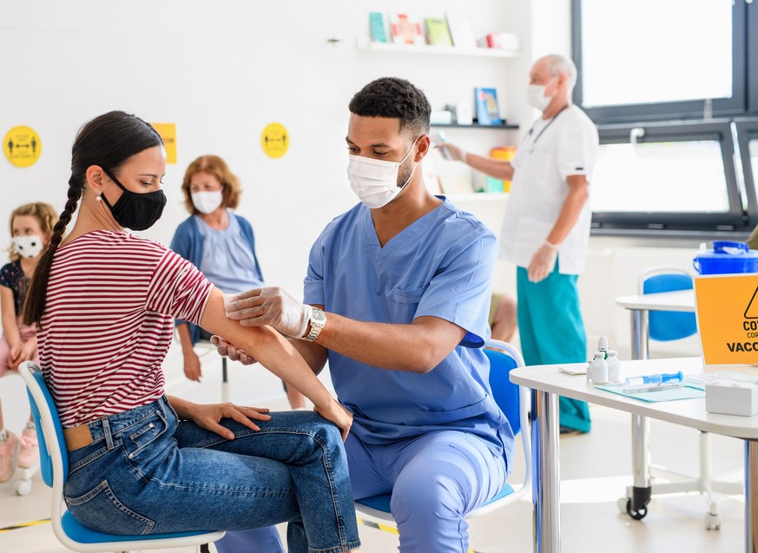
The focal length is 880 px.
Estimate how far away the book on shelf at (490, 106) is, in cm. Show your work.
Endpoints: (486, 87), (489, 125)
Physical size ≈ 23.9 cm
Size in the image = sqrt((489 - 486)^2 + (125 - 87)^2) = 38 px
Depth = focal length * physical size / size in the image = 880 * 23.9 / 38 = 553.5 cm
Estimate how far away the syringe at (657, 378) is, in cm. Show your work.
Endpoints: (624, 384), (683, 377)
Physical size ≈ 11.5 cm
Size in the image = sqrt((683 - 624)^2 + (384 - 377)^2) = 59 px
Depth = focal length * physical size / size in the image = 880 * 11.5 / 59 = 171.5 cm
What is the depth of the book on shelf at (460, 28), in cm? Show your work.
Endpoints: (455, 11), (466, 49)
Physical size ≈ 23.4 cm
Size in the image = sqrt((466 - 455)^2 + (49 - 11)^2) = 40 px
Depth = focal length * physical size / size in the image = 880 * 23.4 / 40 = 514.8 cm
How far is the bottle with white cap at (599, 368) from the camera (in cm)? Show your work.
Endpoints: (598, 351), (598, 385)
Physical size ≈ 6.6 cm
Size in the image = 385 - 351 = 34 px
Depth = focal length * physical size / size in the image = 880 * 6.6 / 34 = 170.8 cm
